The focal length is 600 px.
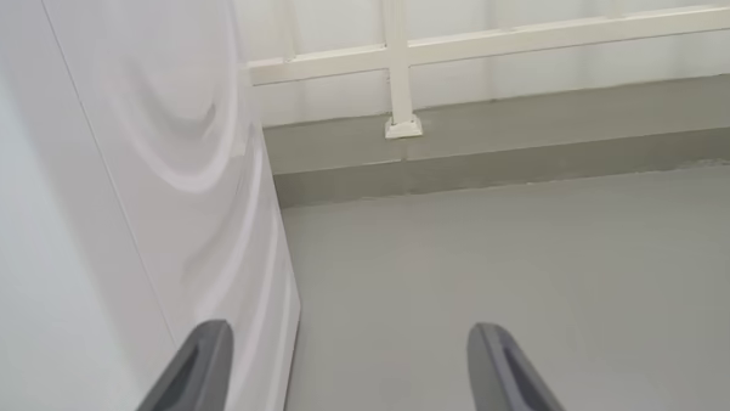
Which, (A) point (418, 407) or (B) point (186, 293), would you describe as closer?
(B) point (186, 293)

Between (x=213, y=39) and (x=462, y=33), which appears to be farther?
(x=462, y=33)

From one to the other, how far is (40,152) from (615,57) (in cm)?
128.0

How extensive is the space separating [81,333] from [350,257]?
27.51 inches

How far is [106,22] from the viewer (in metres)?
0.364

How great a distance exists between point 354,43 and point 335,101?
13.1 cm

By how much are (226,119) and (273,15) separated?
71.6 centimetres

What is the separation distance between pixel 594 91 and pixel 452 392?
87.8cm

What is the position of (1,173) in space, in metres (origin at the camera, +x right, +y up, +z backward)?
(-0.178, 0.016, -0.283)

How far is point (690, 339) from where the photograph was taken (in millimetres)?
747

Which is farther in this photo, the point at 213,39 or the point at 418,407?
the point at 418,407

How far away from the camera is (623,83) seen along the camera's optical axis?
1.356 metres

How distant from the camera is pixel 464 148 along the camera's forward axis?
3.839 ft

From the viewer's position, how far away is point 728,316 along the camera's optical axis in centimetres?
78.0

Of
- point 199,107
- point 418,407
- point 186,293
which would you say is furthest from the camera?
point 418,407

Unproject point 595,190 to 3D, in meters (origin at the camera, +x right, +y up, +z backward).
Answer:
(0.414, 0.025, -1.123)

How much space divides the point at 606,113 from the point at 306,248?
2.164 feet

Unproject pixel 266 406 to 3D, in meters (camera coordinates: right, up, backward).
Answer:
(-0.109, -0.216, -0.615)

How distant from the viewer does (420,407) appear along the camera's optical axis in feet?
2.272

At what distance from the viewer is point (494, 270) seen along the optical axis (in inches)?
36.64

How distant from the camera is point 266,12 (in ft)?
4.083

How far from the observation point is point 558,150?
3.754ft

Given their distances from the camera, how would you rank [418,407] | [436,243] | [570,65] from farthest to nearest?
[570,65] > [436,243] > [418,407]
